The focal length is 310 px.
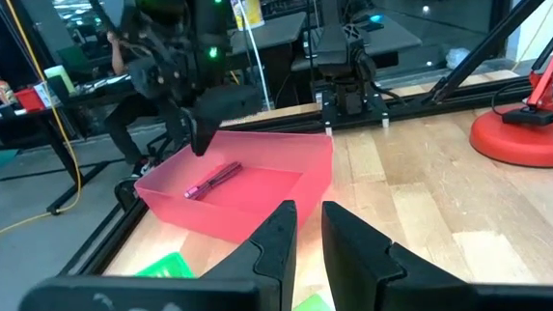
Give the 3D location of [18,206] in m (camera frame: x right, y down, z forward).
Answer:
(-2.210, 0.434, 2.595)

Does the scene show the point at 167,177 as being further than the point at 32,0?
No

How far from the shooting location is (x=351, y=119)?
606 millimetres

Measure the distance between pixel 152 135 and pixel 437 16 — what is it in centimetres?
294.3

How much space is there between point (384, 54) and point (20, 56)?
3.982 meters

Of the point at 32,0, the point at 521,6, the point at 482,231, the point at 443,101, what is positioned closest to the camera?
the point at 482,231

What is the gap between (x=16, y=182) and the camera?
10.171 ft

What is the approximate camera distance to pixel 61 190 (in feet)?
8.794

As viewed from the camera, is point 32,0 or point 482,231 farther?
point 32,0

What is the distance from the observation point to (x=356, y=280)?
0.069 meters

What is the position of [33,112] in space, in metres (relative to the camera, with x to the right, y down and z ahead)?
(-1.608, -0.284, 2.016)

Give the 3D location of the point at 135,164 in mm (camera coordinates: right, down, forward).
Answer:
(-1189, 78, 2600)

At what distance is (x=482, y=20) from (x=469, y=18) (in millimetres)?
112

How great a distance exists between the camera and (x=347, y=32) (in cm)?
55.3

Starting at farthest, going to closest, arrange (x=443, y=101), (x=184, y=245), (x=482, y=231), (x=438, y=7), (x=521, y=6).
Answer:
(x=438, y=7), (x=443, y=101), (x=521, y=6), (x=184, y=245), (x=482, y=231)

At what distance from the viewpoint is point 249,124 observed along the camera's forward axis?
0.724 metres

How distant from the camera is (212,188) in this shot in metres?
0.531

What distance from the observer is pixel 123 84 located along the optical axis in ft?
6.293

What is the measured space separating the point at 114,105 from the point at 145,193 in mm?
2832

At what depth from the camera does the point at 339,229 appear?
82 mm

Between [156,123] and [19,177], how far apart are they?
1577 millimetres

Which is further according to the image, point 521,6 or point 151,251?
point 521,6

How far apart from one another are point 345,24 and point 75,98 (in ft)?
6.445
